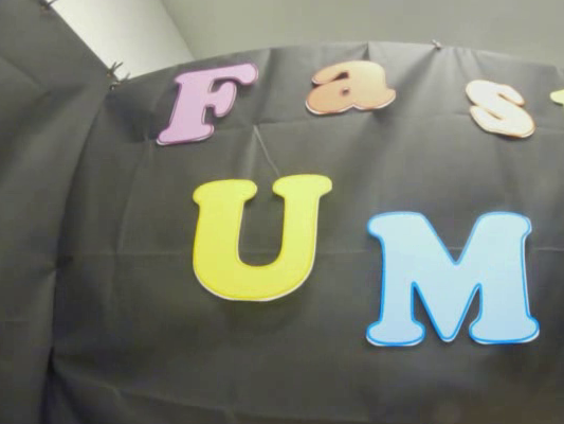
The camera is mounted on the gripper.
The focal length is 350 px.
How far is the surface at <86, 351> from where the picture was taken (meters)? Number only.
0.817
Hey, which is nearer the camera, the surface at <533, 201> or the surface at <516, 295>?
surface at <516, 295>
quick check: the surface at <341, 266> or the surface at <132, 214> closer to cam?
surface at <341, 266>
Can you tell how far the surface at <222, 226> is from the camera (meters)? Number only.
0.880
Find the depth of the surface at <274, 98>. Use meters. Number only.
1.079
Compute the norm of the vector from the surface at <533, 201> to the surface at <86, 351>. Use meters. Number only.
1.366
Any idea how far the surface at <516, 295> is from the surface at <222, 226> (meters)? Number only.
0.762
